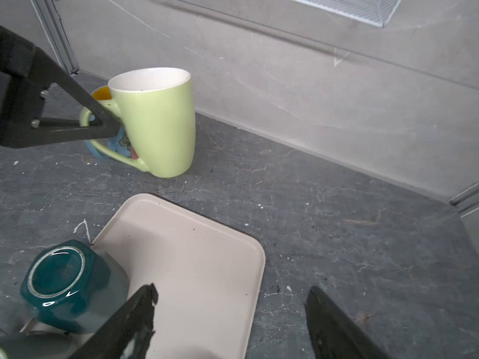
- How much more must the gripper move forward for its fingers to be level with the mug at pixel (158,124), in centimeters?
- Around 14.3 cm
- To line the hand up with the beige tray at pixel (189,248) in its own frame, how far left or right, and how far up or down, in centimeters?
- 6.8 cm left, then 16.8 cm down
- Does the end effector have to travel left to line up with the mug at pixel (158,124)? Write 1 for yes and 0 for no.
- 1
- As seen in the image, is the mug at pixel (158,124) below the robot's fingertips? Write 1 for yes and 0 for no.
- 0
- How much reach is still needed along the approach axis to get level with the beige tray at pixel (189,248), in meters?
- Around 0.198 m
